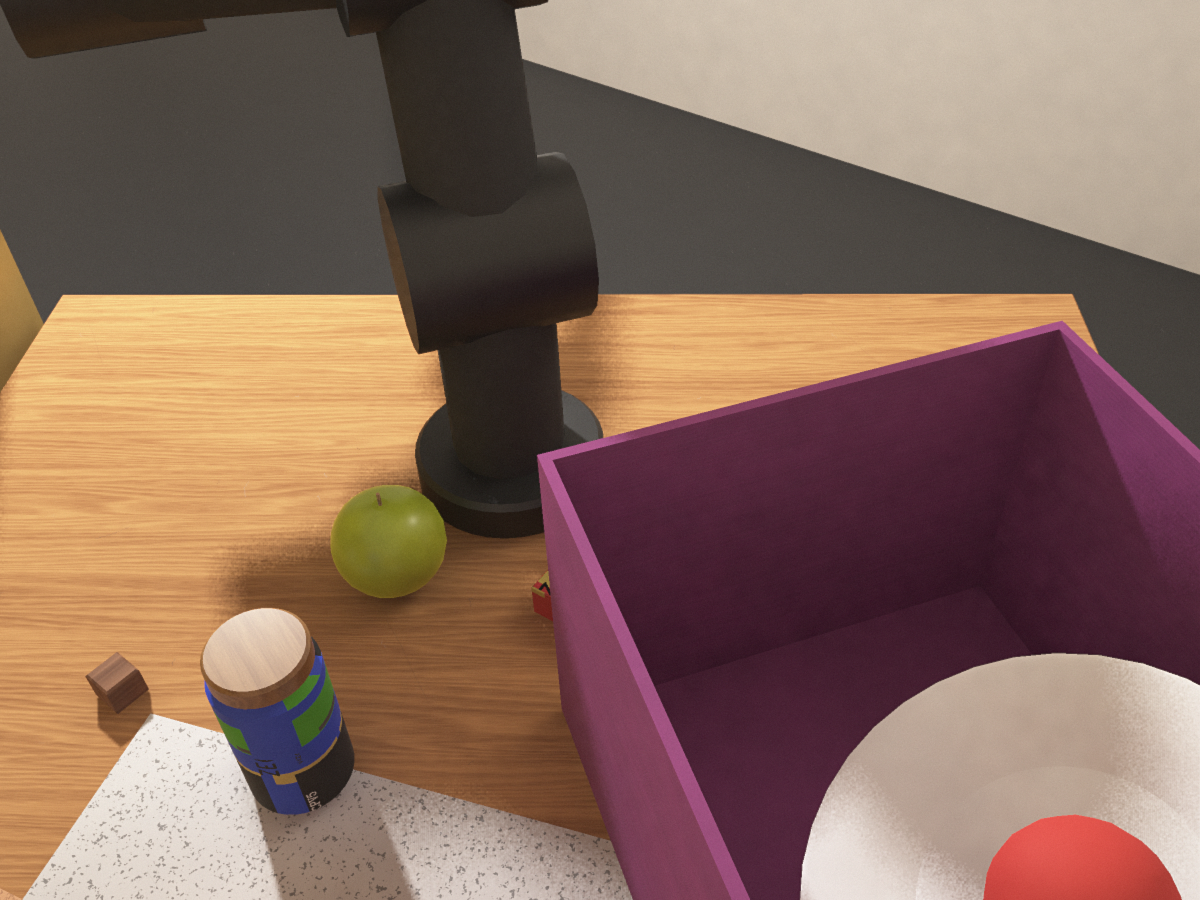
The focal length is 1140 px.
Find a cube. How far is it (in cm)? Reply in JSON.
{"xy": [117, 682], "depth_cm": 70.9}
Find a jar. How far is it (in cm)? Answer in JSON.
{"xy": [278, 710], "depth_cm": 59.3}
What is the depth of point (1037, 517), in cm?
68.2
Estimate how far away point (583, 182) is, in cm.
271.0
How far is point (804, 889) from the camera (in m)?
0.508
